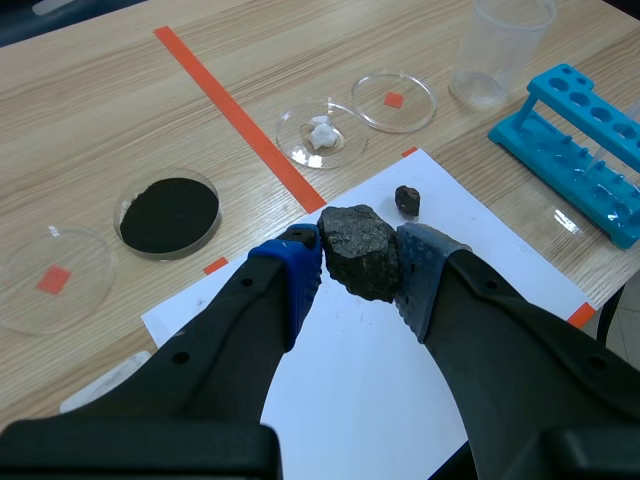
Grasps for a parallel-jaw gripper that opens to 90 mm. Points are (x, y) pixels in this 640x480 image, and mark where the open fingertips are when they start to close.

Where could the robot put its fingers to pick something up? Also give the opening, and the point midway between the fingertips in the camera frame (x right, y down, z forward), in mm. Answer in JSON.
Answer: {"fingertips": [[315, 160], [329, 113]], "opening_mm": 65, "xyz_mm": [-1, -108, 382]}

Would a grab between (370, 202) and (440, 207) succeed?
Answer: Yes

